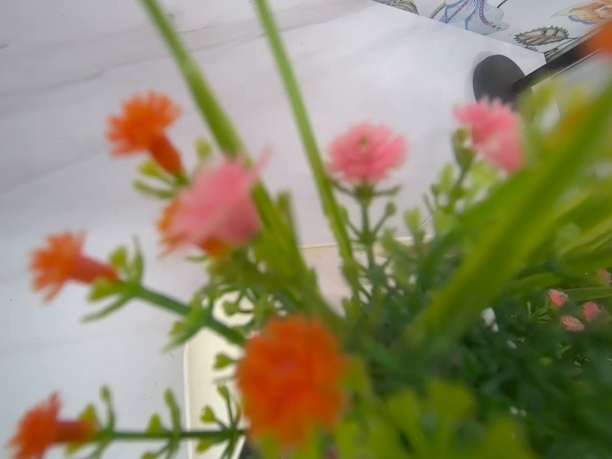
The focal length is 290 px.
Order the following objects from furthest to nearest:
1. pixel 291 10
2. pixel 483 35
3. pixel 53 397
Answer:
1. pixel 483 35
2. pixel 291 10
3. pixel 53 397

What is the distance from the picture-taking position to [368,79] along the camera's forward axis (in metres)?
0.330

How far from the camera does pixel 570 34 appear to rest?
1.629ft

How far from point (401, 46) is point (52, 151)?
368 millimetres

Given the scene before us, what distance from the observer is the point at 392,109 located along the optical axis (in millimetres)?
338

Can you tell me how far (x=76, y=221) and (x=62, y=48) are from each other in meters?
0.121

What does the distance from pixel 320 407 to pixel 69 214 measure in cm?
22.5

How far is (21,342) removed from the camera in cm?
17.4

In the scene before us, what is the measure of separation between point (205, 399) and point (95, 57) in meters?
0.251

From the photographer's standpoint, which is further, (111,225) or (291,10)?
(291,10)

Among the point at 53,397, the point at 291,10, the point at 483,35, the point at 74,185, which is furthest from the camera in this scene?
the point at 483,35

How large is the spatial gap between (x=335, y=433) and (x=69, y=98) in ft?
0.870

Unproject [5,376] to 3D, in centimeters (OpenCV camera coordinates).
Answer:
(-17.7, 8.1, 16.8)

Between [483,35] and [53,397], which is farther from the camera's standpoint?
[483,35]

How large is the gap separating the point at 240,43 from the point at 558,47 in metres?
0.576

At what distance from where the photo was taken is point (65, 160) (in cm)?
19.9

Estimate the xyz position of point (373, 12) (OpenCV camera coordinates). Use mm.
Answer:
(79, -241, 351)

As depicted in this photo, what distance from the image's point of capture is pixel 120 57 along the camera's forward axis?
0.226m

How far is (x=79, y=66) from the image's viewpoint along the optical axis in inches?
8.35

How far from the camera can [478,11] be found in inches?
16.43

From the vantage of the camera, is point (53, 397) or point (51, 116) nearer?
point (53, 397)

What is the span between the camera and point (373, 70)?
1.101ft

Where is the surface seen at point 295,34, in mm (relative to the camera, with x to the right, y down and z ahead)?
(-12, -184, 298)
